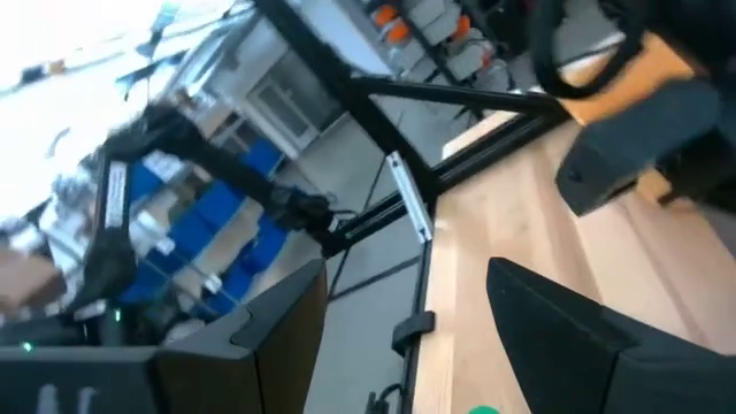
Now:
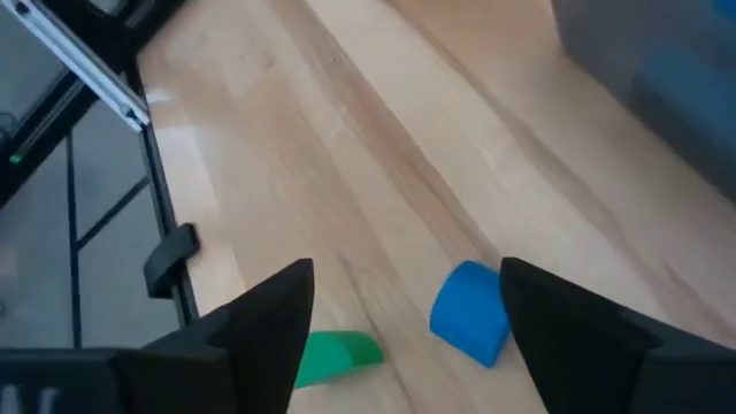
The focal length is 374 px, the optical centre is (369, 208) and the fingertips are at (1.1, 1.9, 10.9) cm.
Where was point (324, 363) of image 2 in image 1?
out of view
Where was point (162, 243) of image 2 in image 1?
[411, 317]
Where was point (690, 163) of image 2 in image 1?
out of view
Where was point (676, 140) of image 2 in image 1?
out of view
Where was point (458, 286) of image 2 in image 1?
out of view
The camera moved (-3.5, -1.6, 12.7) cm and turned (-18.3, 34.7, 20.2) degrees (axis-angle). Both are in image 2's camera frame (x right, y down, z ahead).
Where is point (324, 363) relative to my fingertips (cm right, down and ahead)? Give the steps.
In image 1: out of view, so can't triangulate
Depth ≈ 16.3 cm
Right of the camera = (x - centre x) * depth / focal length = (324 - 369) * 16.3 / 374 = -2.0 cm
Down from the camera = (y - centre y) * depth / focal length = (363 - 208) * 16.3 / 374 = 6.8 cm
Offset = (right, down, depth) - fingertips = (-2.0, 6.8, 16.3) - (1.1, 1.9, 10.9) = (-3.1, 4.9, 5.4) cm
Is that point where the fingertips would close? no
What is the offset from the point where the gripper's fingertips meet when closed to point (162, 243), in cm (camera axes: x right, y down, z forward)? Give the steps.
In image 1: (411, 317)
Lens distortion: small, but the shift is too small to rely on once the turn is undone
Depth ≈ 27.4 cm
Right of the camera = (x - centre x) * depth / focal length = (162 - 369) * 27.4 / 374 = -15.2 cm
Down from the camera = (y - centre y) * depth / focal length = (243 - 208) * 27.4 / 374 = 2.6 cm
Offset = (right, down, depth) - fingertips = (-15.2, 2.6, 27.4) - (1.1, 1.9, 10.9) = (-16.3, 0.7, 16.5) cm
Is that point where the fingertips would close? no
